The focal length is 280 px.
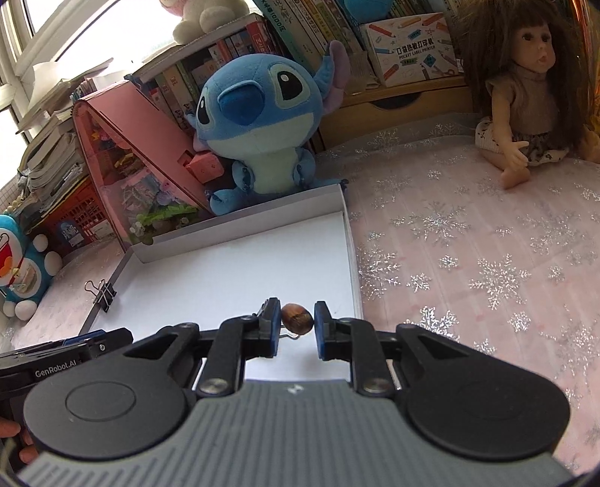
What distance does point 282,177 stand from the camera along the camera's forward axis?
292 millimetres

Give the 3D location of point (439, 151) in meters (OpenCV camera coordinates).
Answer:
(0.179, -0.110, 0.307)

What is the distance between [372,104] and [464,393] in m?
0.36

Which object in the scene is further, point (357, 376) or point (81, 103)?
point (81, 103)

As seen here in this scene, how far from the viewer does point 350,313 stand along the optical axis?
0.19 m

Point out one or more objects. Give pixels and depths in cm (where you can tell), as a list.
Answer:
- box [240,277]: 26.6 cm
- doll [525,93]
- blue cat plush [19,262]
- pink snowflake cloth [469,262]: 18.9 cm

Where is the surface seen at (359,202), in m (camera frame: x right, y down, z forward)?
(0.066, -0.039, 0.292)

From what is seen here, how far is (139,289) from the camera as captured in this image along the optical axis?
0.31 metres

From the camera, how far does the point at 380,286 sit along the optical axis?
206 millimetres

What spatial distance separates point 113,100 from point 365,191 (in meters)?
0.33

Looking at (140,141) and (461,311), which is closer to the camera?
(461,311)

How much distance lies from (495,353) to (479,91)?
0.31 meters

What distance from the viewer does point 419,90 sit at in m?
0.31

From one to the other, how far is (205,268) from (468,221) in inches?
10.63

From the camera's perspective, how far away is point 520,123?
227mm

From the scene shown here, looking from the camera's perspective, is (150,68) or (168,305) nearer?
(168,305)

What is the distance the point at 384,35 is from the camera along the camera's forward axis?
277 mm

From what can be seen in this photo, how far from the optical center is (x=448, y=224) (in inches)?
8.83
